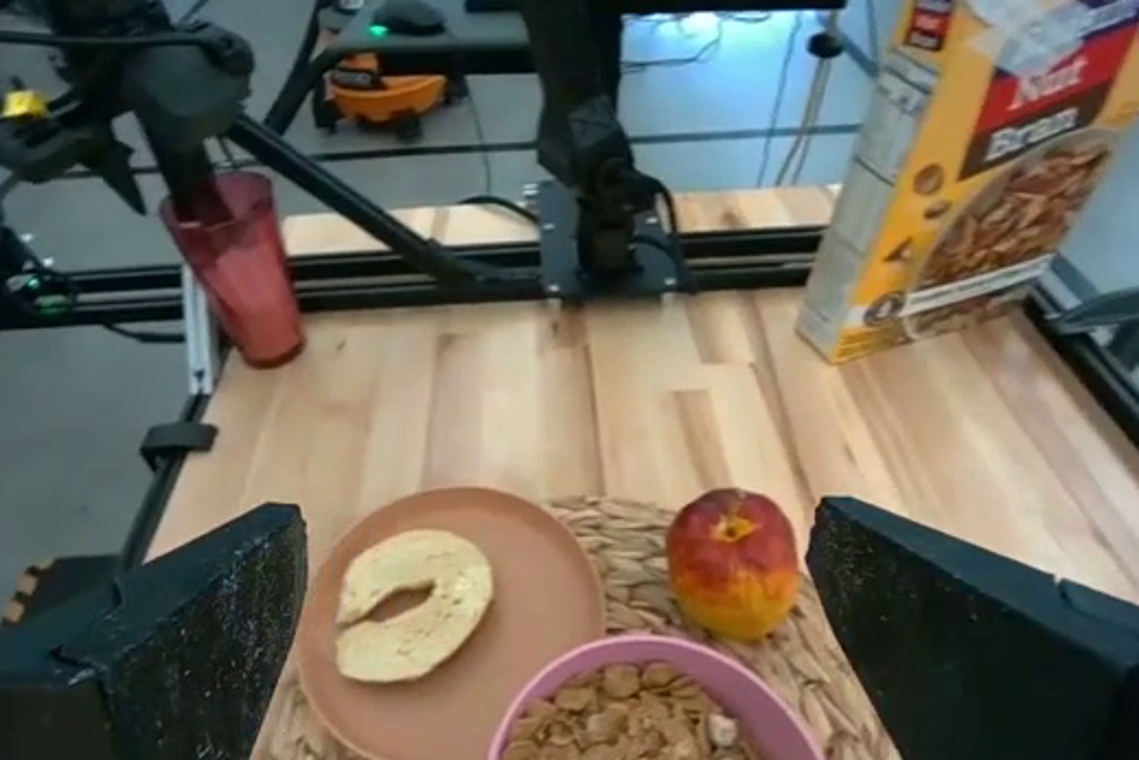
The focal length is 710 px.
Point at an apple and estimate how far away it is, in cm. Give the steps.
Position in the image: (732, 550)
Edges: (726, 488), (740, 639)
Apparent size = √((740 − 726)² + (639 − 488)²) = 152 px
Actual size ≈ 8.3 cm
Depth = focal length × actual size / apparent size = 710 × 8.3 / 152 = 38.8 cm
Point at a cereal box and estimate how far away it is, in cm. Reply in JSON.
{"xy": [1019, 75], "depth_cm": 43.8}
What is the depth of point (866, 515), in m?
0.093
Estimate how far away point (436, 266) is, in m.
0.671
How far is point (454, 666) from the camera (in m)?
0.416
